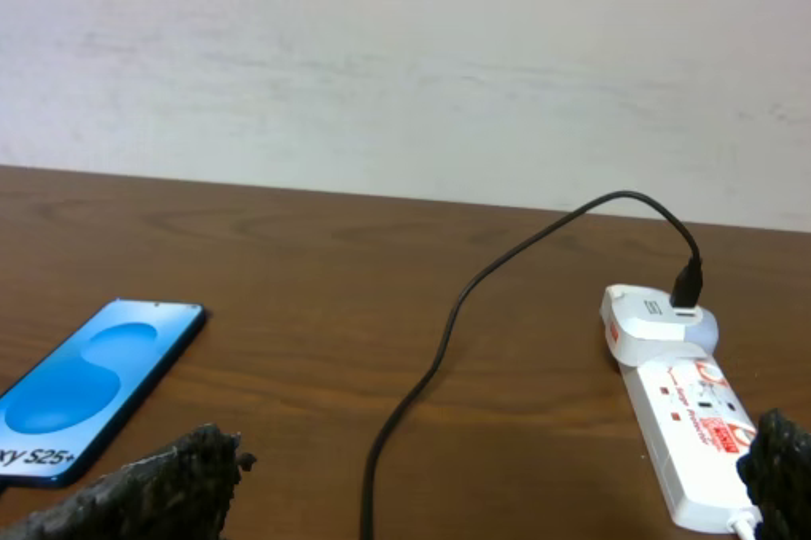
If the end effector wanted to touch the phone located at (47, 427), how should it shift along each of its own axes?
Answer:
left: 23.8 cm, then down: 11.7 cm, then forward: 14.9 cm
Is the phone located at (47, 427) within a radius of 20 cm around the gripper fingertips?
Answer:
no
